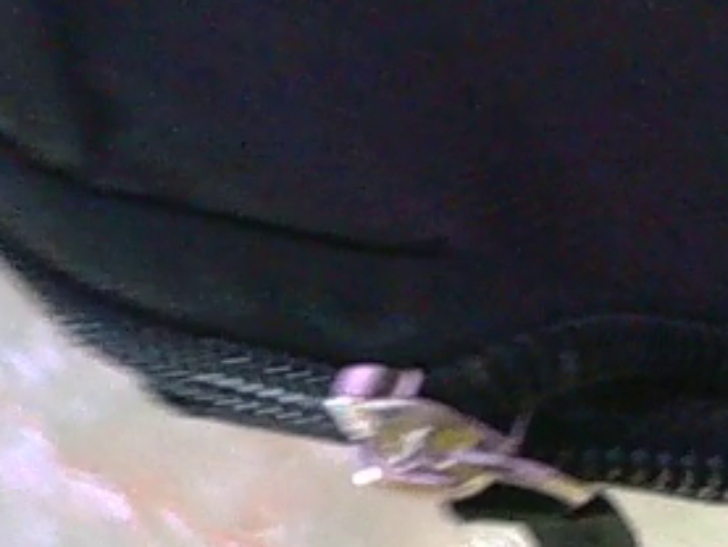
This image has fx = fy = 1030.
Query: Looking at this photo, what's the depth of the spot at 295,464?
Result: 193 millimetres
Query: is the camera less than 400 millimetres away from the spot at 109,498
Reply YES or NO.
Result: YES
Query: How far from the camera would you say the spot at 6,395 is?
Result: 237 millimetres
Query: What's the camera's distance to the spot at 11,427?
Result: 236 millimetres
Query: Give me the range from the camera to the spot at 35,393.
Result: 232 millimetres
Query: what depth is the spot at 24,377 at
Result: 234 millimetres
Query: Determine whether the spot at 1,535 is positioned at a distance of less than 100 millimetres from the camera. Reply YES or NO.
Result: NO
